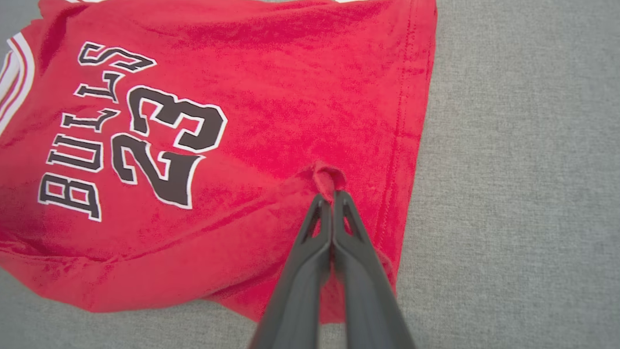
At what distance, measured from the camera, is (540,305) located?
15.7cm

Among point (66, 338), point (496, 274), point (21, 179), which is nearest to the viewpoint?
point (496, 274)

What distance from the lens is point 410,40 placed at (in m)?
0.213

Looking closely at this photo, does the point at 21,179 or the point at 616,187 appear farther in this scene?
the point at 21,179

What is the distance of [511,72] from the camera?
204 millimetres

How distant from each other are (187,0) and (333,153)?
0.622 feet

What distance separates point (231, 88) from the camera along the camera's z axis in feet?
0.748

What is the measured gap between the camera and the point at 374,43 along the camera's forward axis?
0.219 m

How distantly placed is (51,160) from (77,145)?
2.5 centimetres

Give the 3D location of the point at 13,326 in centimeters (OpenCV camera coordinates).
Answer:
(-23.4, 11.9, 21.9)

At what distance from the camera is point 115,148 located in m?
0.222

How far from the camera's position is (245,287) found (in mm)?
174

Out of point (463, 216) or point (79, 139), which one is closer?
point (463, 216)

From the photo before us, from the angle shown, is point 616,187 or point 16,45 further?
point 16,45

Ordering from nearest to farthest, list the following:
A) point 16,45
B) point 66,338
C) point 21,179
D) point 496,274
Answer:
point 496,274 < point 66,338 < point 21,179 < point 16,45

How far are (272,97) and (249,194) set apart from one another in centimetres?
7.9

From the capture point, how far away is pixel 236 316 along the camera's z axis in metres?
0.184

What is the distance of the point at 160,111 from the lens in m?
0.225

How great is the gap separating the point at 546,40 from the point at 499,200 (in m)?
0.140

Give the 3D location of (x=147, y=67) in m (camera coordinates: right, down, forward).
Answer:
(-0.135, -0.089, 0.242)

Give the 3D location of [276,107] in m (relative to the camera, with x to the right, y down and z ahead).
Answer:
(-0.025, -0.050, 0.216)

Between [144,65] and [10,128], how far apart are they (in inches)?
5.55

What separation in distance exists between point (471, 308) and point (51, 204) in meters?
0.307
